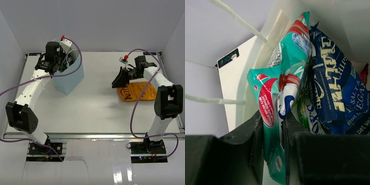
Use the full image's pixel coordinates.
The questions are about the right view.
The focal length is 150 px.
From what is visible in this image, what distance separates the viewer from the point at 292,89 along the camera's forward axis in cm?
11.8

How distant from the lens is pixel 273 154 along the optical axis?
0.12m

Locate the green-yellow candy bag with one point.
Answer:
(309, 113)

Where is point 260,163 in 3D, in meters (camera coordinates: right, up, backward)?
(-0.013, -0.053, -0.113)

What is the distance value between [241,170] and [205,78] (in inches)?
23.01

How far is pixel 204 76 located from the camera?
581 mm

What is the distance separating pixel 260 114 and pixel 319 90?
9.2cm

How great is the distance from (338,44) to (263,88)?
0.592 ft

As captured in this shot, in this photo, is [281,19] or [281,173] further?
[281,19]

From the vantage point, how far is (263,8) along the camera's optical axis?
436 mm

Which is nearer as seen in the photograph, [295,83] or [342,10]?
[295,83]

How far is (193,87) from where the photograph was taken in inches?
20.74

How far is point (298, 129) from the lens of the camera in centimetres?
9.0

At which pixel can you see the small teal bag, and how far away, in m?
(284, 73), 0.124 m

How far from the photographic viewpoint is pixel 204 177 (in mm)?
40

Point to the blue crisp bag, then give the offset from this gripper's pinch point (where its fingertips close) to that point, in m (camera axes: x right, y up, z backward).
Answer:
(334, 85), offset (0.070, 0.027, -0.029)

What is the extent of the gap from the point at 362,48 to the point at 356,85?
6.0 centimetres

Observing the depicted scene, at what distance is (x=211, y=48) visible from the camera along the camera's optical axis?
1.753 feet

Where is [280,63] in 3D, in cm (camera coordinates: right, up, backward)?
(0.3, 2.5, -12.7)
